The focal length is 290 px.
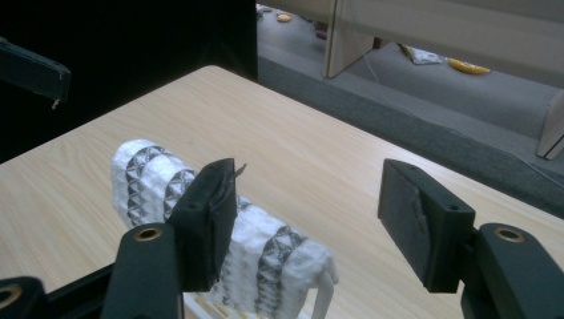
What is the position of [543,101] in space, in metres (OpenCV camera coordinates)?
(1.517, -0.335, 1.664)

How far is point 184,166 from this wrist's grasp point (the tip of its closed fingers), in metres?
0.087

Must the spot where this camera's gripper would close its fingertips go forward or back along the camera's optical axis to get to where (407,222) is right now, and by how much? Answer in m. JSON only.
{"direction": "back", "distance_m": 0.029}

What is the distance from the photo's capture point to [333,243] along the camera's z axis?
1.139 feet

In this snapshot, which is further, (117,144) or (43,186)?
(117,144)

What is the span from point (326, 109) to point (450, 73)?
2.976ft

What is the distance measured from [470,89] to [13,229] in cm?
210.6

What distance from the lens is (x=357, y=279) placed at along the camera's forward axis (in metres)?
0.317

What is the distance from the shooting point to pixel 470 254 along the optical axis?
67mm

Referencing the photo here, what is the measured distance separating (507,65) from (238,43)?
122.2 cm

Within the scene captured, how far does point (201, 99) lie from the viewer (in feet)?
1.851

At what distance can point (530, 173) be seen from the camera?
1.265 metres

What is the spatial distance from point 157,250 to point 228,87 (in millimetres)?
568

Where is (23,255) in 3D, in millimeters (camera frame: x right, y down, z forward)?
(-302, 113, 336)

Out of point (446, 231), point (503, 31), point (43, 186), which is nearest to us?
point (446, 231)

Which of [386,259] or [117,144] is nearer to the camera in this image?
[386,259]

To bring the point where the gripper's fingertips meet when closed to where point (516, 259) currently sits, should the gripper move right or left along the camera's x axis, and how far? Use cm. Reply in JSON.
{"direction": "right", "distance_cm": 3.8}

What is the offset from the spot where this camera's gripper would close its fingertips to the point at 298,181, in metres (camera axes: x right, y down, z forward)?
(0.016, 0.025, 0.304)

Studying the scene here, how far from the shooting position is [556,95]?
5.301 feet

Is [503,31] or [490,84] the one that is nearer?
[503,31]

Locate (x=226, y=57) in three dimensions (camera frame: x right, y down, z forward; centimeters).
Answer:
(-29.4, -54.6, 155.0)

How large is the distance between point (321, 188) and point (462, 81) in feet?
6.122

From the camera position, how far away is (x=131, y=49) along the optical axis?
1.118m

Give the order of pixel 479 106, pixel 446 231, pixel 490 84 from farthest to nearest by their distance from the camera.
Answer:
pixel 490 84, pixel 479 106, pixel 446 231

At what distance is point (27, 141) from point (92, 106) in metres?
0.232

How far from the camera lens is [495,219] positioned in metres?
0.370

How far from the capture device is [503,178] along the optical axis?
124.8 cm
